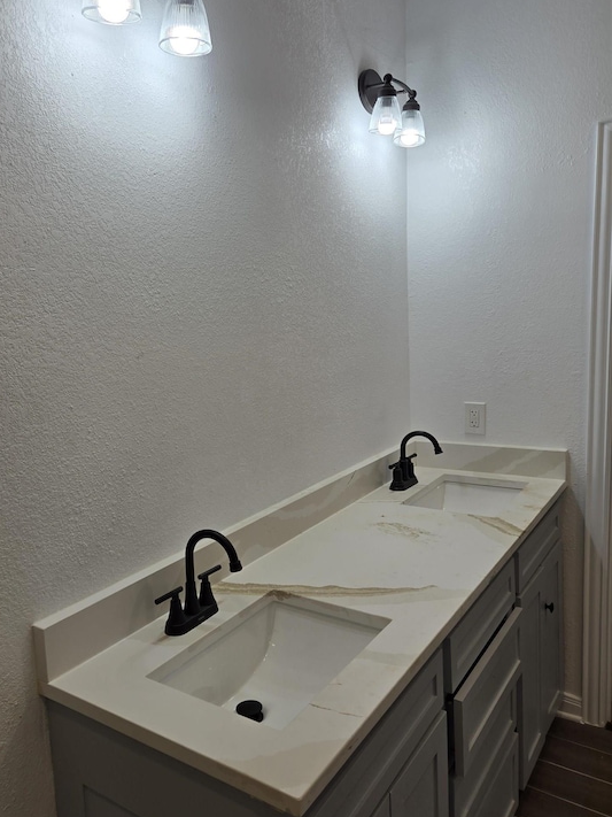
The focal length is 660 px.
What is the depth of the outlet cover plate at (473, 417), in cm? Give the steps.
Edge pixels: (475, 402), (475, 435)
True size ≈ 12.3 cm
Size in the image = 435 − 402 = 33 px
Depth = focal length × true size ÷ size in the image = 660 × 12.3 ÷ 33 = 246.0 cm
